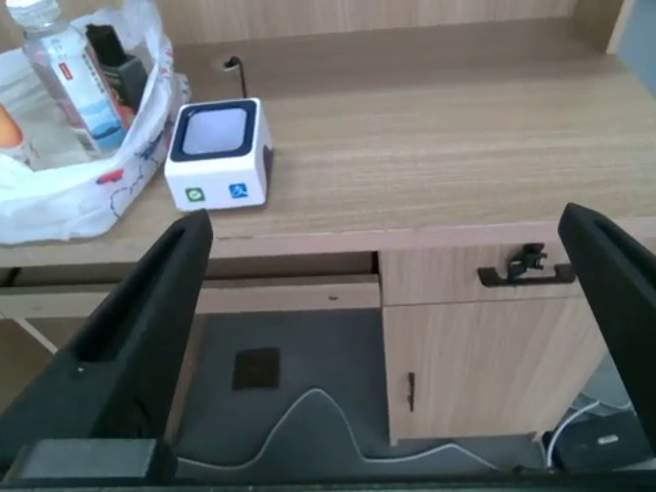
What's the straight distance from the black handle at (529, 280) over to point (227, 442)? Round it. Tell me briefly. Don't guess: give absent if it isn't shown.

Looks like 79 centimetres.

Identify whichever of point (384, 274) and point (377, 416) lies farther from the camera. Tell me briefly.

It would be point (377, 416).

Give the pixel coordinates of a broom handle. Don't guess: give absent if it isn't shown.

absent

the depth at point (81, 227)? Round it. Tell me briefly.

It's roughly 46 centimetres from the lens.

